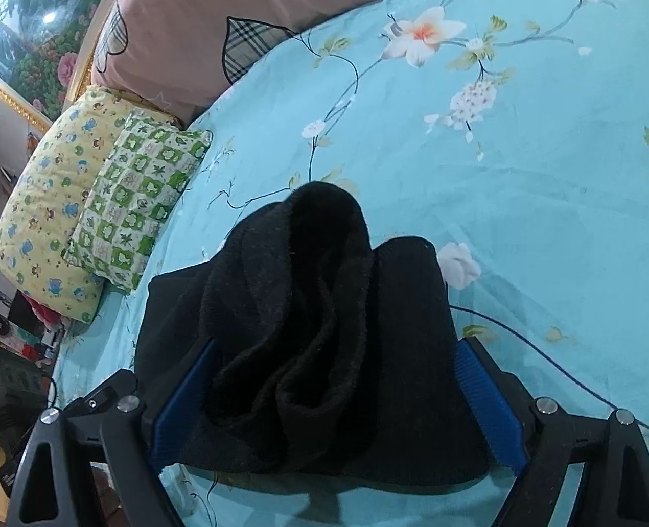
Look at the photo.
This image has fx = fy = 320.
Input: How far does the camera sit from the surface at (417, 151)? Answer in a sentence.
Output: Along the camera's viewing axis, the surface at (417, 151) is 21.9 cm out.
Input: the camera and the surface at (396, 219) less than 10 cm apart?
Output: no
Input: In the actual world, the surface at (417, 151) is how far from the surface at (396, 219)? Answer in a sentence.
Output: The real-world distance between the surface at (417, 151) and the surface at (396, 219) is approximately 6.1 cm.
